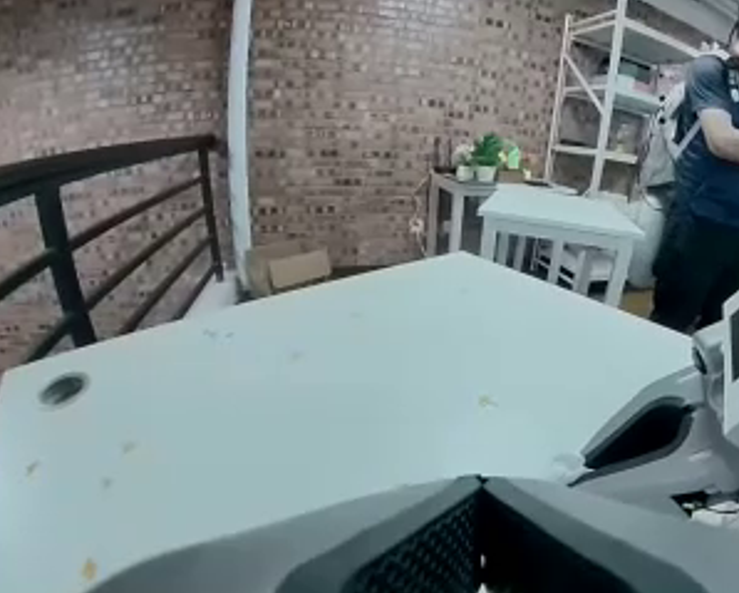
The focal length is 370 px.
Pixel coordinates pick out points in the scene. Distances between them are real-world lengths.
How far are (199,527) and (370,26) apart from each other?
8.528ft

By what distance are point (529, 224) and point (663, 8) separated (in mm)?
2859

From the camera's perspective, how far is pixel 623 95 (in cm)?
179.3

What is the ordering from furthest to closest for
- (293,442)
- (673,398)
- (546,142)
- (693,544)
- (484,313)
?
(546,142) → (484,313) → (293,442) → (673,398) → (693,544)

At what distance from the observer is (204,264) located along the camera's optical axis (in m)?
2.569

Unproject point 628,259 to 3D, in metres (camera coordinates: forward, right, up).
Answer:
(1.082, 0.879, 0.134)

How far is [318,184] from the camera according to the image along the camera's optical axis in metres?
2.462

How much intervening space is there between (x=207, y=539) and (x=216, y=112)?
8.230 feet

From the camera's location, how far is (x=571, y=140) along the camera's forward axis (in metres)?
2.440

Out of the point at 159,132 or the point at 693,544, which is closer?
the point at 693,544

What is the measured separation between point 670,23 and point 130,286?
15.285ft

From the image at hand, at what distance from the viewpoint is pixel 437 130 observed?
7.832 ft

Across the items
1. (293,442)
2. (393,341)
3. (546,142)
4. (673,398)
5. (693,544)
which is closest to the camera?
(693,544)

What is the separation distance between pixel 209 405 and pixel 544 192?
6.123 ft

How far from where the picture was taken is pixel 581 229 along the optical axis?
1106 millimetres

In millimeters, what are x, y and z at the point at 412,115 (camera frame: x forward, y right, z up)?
(2337, 240, 1189)

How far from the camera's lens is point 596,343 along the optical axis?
42.6 cm

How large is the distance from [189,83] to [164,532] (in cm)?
257.1

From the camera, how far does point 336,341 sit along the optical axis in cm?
46.6

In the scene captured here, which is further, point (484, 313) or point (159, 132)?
point (159, 132)

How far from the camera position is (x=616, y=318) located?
0.484 metres

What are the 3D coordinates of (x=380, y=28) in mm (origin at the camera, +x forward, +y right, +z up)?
(2104, -16, 1668)

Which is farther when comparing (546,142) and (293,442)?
(546,142)
